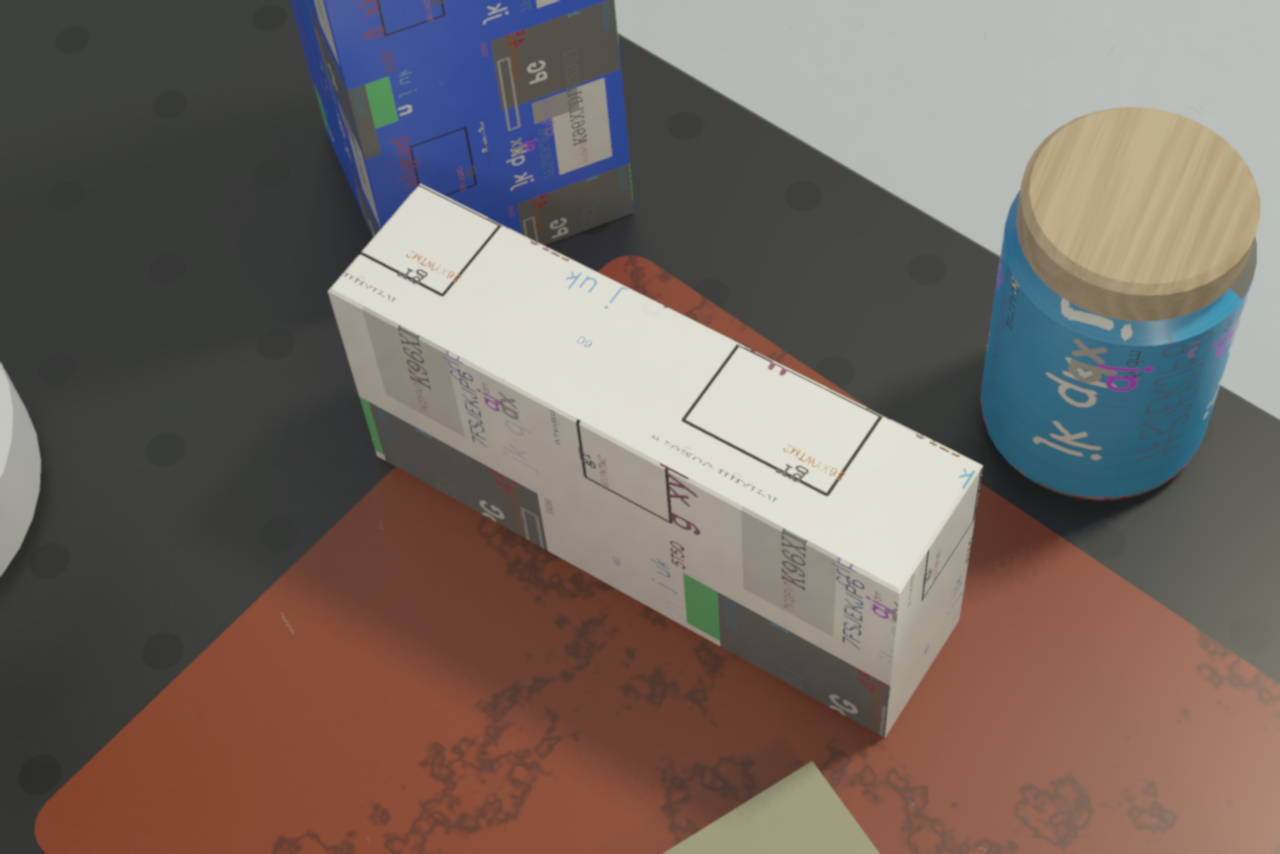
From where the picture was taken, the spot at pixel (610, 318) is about 554 mm away.
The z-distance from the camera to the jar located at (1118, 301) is 533 mm.
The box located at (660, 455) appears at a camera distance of 532 mm.
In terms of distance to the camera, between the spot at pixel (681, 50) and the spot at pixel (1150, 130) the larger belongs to the spot at pixel (681, 50).
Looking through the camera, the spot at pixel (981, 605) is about 599 mm away.
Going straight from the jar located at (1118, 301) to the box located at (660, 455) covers 116 mm.
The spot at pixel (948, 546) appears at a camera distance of 535 mm.
